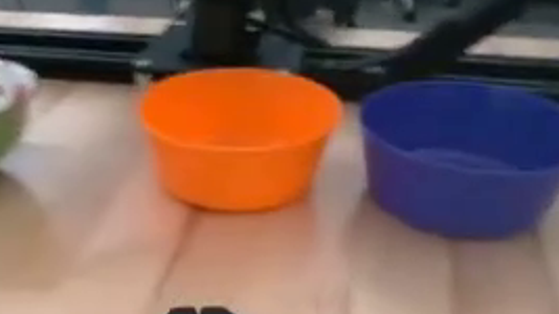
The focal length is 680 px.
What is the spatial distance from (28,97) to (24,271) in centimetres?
12.3

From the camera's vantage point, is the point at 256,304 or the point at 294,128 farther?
the point at 294,128

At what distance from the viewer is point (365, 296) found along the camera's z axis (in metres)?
0.330

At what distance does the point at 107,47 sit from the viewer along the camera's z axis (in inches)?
23.37

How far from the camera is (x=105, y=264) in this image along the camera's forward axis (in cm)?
33.5

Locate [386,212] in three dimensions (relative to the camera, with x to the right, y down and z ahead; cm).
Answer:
(5.8, 3.2, 39.8)

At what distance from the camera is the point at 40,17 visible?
67.2 cm

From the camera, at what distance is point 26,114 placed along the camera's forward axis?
0.399 m

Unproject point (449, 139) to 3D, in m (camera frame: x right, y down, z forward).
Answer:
(0.101, -0.009, 0.451)

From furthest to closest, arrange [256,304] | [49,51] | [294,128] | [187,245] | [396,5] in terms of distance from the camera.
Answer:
[396,5]
[49,51]
[294,128]
[187,245]
[256,304]

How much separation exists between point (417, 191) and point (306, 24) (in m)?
0.254

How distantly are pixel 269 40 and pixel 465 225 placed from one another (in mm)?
251

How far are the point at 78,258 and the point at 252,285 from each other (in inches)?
3.57

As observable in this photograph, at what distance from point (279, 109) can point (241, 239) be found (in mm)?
111

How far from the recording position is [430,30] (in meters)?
0.536

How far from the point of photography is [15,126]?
38.9 cm

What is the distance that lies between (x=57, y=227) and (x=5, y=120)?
7.1 cm

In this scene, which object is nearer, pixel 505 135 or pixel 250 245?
pixel 250 245

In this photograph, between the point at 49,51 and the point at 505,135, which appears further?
the point at 49,51

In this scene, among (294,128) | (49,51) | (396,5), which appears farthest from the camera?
(396,5)

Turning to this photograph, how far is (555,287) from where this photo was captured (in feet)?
1.142

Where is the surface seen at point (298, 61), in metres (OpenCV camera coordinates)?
(0.011, -0.072, 0.544)

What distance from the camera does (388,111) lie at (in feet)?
1.438
